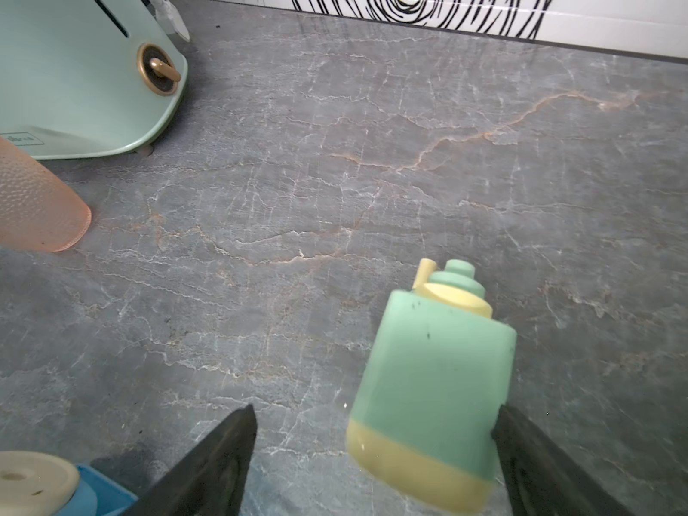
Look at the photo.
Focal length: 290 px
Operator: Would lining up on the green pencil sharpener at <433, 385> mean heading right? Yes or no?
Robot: yes
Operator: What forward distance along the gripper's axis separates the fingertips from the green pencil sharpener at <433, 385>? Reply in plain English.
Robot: The gripper's remaining advance to be level with the green pencil sharpener at <433, 385> is 1.1 cm.
